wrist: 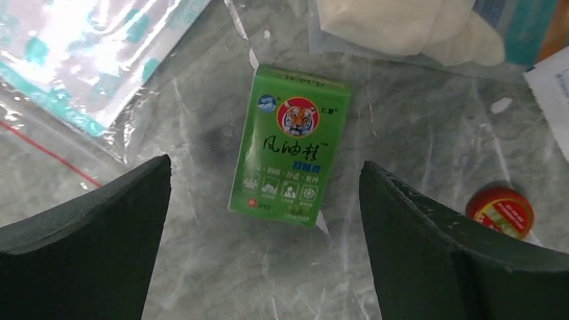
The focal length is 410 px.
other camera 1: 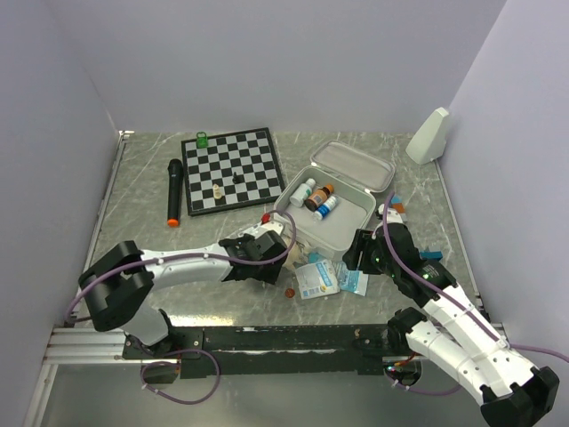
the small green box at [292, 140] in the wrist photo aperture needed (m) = 0.03
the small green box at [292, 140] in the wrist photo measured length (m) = 0.06
